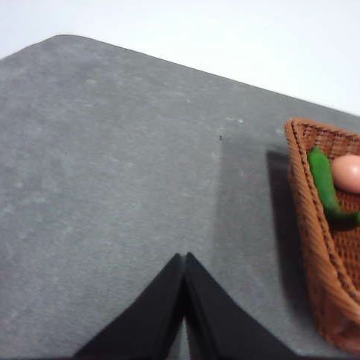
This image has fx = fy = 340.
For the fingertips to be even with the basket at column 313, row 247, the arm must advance 10.2 cm.
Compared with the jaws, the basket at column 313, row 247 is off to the right.
